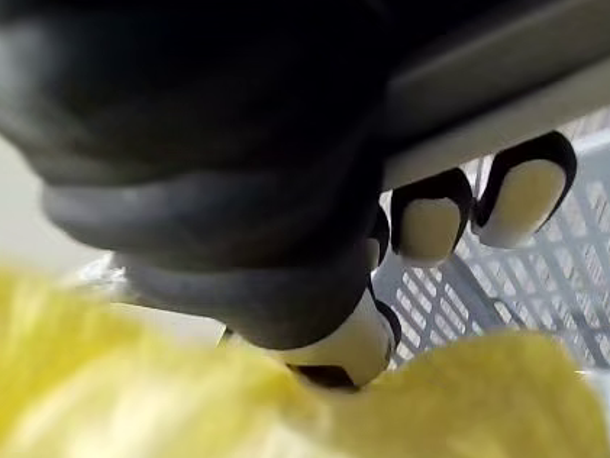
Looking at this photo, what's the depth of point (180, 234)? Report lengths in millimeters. 65 millimeters.
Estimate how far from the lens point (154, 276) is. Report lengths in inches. 3.2 inches.
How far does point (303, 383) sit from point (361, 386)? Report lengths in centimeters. 1.7 centimeters.
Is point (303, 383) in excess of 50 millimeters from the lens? Yes.
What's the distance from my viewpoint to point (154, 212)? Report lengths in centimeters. 6.4 centimeters.
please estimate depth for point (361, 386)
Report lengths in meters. 0.122 meters.
